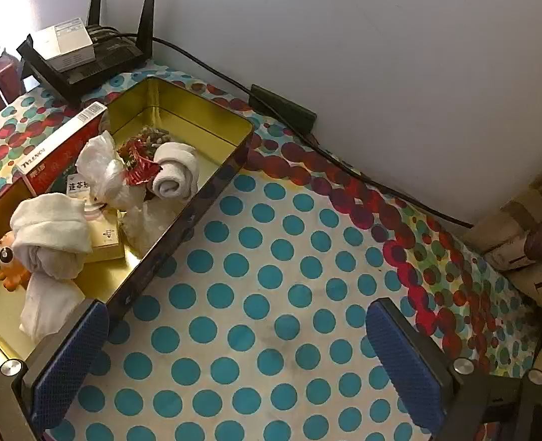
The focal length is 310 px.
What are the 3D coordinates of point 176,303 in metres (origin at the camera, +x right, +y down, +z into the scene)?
(-0.082, 0.074, 0.255)

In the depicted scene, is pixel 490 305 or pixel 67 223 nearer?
pixel 67 223

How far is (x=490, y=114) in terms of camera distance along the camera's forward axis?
0.860 ft

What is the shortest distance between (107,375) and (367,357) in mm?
236

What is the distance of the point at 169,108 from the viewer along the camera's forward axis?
35.4 centimetres

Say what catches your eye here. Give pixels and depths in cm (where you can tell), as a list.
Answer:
- crumpled plastic bag (104, 167): 22.5 cm
- black router (88, 64): 33.6 cm
- Tylenol box (49, 164): 21.8 cm
- orange toy (11, 265): 18.2 cm
- gold metal tray (189, 217)
- red candy wrapper (139, 162): 22.7 cm

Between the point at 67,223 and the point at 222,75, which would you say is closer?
the point at 67,223

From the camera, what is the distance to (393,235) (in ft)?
1.158

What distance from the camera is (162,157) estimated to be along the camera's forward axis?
9.24 inches

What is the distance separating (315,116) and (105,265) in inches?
12.11

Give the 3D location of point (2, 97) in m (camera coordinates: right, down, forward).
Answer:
(-0.837, -0.390, 0.639)

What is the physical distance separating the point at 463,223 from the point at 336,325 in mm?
234

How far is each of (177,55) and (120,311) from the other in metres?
0.379

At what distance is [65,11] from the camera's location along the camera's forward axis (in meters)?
0.418

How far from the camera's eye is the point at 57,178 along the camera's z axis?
23.6 centimetres

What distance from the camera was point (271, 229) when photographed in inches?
12.49

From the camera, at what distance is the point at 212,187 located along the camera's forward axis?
28.1 cm

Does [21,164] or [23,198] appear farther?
[23,198]
